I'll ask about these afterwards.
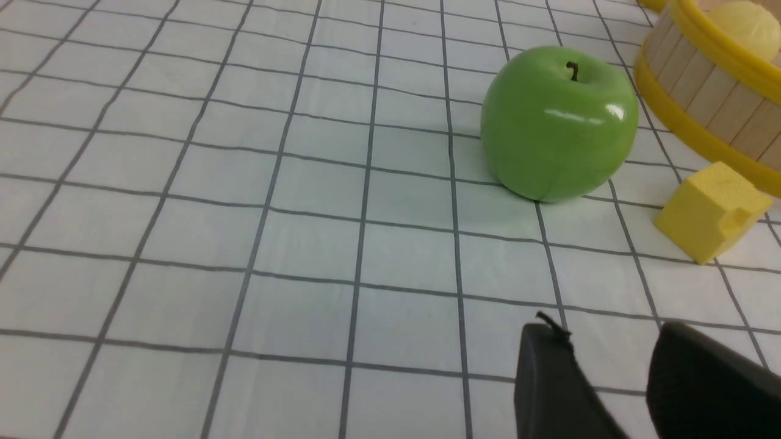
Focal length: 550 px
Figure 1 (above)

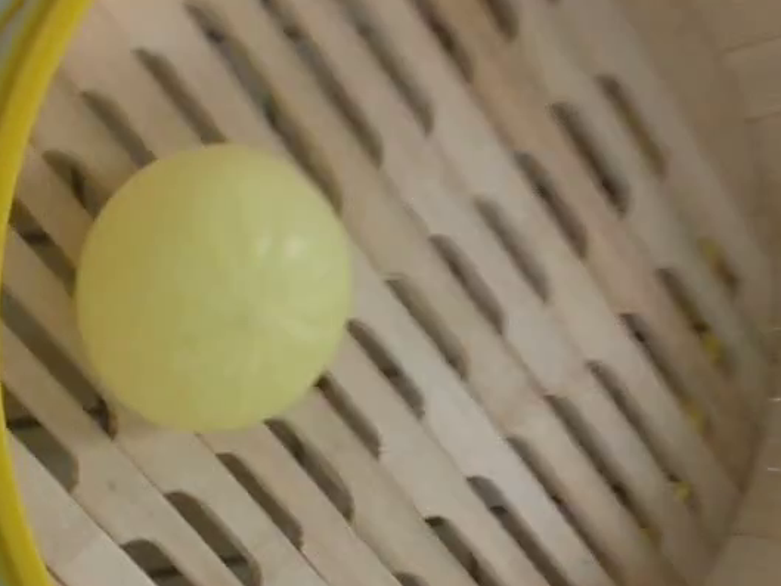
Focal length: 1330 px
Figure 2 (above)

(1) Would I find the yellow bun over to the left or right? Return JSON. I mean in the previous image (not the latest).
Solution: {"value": "right"}
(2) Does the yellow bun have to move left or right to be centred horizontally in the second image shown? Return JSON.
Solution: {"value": "right"}
